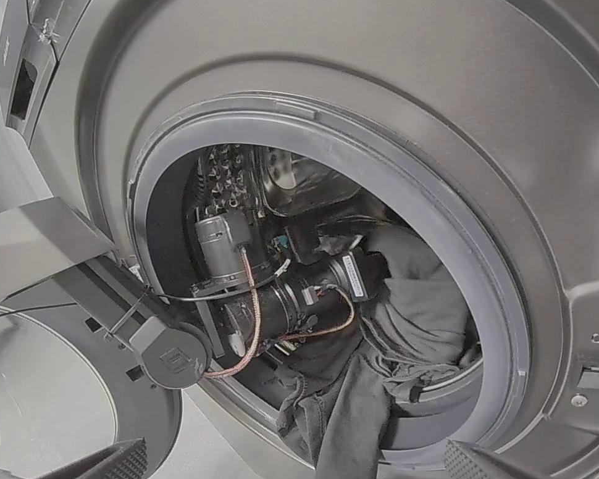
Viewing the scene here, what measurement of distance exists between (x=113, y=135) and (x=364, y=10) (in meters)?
0.20

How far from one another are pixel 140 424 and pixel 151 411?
0.02m

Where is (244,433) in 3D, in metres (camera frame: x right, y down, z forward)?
(-0.080, 0.283, 0.413)

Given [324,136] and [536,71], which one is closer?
[536,71]

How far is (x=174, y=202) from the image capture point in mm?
267

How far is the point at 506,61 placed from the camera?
0.08m

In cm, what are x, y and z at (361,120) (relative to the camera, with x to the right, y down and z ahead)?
(2.4, -4.6, 12.2)

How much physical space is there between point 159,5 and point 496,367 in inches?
9.56

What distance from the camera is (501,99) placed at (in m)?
0.09

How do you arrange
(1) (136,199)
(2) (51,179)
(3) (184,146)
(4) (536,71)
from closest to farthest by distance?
(4) (536,71) < (3) (184,146) < (1) (136,199) < (2) (51,179)

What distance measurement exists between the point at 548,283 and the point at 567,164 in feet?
0.16

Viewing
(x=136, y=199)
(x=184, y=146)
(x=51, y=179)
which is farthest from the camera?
(x=51, y=179)

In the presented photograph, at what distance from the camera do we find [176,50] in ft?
0.49

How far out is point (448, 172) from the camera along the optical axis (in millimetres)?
114

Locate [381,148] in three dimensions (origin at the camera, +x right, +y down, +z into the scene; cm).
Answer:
(3.1, -3.5, 11.8)

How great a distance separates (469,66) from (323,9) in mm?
55

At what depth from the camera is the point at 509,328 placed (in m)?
0.12

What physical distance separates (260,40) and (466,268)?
12.5cm

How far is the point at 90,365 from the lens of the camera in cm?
30.6

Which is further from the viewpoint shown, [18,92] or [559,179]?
[18,92]

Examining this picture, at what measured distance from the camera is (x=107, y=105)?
205 millimetres

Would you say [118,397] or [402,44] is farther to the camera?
[118,397]

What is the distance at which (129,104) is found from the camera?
193 mm
